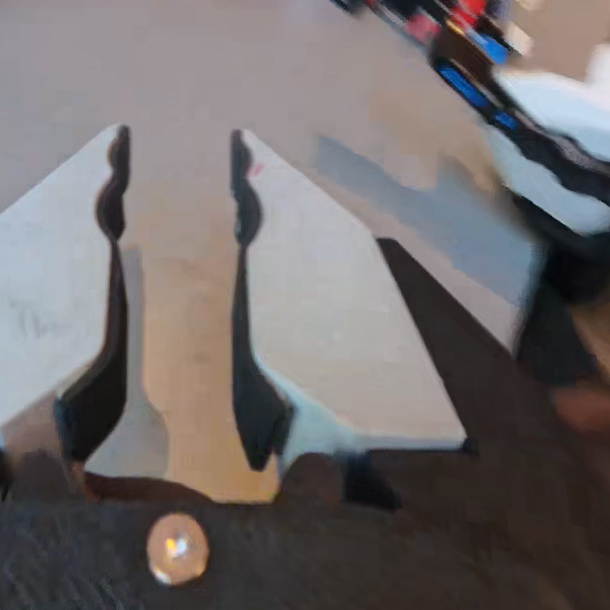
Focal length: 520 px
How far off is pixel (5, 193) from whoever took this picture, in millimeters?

157 millimeters

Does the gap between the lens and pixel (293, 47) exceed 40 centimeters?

No

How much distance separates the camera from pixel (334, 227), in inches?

3.9 inches

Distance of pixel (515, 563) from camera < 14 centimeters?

Yes

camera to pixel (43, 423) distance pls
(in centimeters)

6.5 centimeters

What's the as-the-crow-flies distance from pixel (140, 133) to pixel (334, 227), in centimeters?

13.2 centimeters

